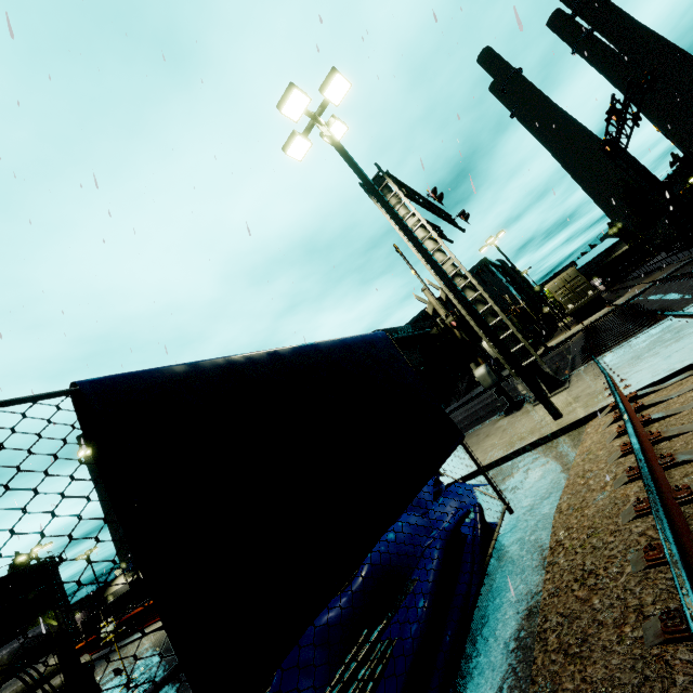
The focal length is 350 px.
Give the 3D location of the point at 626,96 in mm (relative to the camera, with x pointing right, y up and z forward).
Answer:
(14276, 12729, 17672)

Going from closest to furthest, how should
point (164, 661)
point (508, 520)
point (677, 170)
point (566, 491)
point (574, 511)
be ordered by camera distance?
point (574, 511)
point (566, 491)
point (508, 520)
point (164, 661)
point (677, 170)

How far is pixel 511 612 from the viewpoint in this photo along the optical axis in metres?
3.12

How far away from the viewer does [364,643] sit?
3744 mm

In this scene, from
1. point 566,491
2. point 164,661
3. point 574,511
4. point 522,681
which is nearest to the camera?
point 522,681

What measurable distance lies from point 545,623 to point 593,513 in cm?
135

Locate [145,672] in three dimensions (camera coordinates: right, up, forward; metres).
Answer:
(-5.86, -9.53, 10.12)

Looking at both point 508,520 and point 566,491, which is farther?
point 508,520

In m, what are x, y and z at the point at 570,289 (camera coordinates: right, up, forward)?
(18.65, 4.74, 28.91)

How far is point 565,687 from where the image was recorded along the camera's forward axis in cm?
211

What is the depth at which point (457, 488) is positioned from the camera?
22.2 feet

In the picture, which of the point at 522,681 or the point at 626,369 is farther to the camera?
the point at 626,369

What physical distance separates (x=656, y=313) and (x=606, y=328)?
698cm

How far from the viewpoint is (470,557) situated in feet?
13.0

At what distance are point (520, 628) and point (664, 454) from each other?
2.26 m

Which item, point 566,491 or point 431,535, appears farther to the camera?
point 431,535

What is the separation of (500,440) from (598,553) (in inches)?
235

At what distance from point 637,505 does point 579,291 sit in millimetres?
31077

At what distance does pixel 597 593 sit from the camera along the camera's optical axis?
8.40 ft

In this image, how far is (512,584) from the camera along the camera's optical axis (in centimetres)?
348

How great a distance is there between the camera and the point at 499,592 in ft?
11.4

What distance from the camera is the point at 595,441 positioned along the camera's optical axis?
5297mm

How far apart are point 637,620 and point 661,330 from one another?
9272 mm
